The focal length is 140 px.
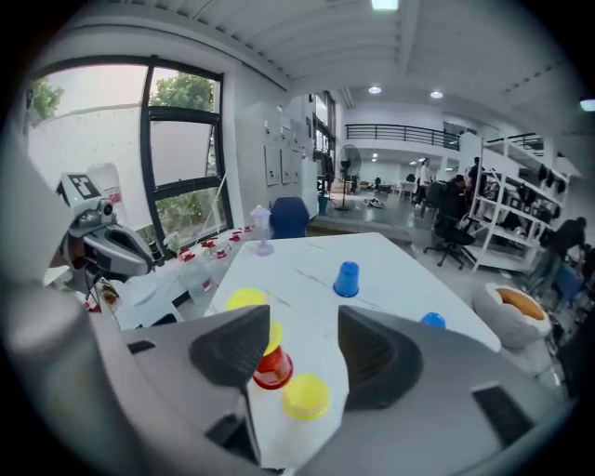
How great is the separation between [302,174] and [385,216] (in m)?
2.01

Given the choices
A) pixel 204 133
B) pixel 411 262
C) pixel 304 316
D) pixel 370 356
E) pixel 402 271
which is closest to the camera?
pixel 370 356

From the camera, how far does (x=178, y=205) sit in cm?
132.0

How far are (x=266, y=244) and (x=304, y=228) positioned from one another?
3.337ft

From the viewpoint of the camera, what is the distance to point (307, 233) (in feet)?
7.83

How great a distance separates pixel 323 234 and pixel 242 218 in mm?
1297

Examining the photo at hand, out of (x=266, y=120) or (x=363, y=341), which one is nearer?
(x=363, y=341)

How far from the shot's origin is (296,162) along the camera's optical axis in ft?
6.02

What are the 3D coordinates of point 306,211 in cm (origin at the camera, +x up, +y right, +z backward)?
(26.2, 4.4, -147.8)

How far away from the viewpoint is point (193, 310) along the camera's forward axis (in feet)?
3.43

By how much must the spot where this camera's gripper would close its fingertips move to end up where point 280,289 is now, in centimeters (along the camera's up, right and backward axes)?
(-9.7, -5.4, -26.9)

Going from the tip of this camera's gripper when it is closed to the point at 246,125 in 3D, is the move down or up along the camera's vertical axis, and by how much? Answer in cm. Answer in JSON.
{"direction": "up", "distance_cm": 125.5}

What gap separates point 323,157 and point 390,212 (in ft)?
7.03

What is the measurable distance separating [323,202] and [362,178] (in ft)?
10.93

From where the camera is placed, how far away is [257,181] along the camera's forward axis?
144.2 centimetres

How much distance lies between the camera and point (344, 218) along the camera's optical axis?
2.71 meters

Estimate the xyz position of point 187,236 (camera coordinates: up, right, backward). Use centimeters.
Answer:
(-0.7, -145.5, -148.5)

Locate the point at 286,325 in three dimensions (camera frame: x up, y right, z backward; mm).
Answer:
(-195, -34, -273)

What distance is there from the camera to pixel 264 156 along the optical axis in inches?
51.58

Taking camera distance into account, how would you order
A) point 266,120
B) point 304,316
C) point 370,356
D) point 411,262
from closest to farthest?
point 370,356
point 304,316
point 411,262
point 266,120

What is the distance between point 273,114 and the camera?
1.26 metres

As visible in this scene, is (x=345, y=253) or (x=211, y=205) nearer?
(x=345, y=253)

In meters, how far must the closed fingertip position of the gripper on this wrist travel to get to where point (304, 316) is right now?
0.23

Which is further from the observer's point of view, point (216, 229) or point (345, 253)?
point (216, 229)

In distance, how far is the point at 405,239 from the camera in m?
1.88

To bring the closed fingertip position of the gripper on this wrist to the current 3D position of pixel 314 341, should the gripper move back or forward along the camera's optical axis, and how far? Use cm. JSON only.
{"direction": "forward", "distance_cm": 13.2}

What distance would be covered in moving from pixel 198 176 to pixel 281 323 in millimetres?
1990
